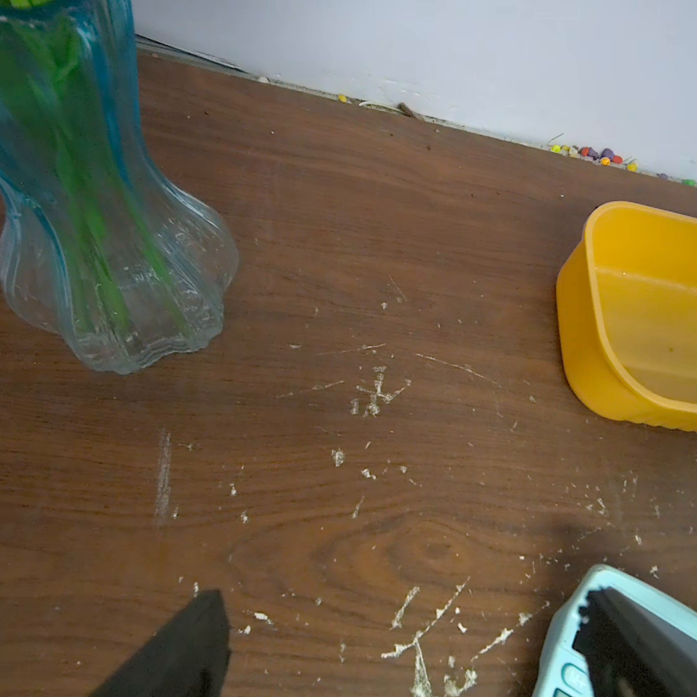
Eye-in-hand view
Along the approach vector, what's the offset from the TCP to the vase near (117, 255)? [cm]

13.9 cm

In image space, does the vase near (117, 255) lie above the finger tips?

yes

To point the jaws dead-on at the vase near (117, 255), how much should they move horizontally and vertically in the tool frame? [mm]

133 mm to the left, then 44 mm up

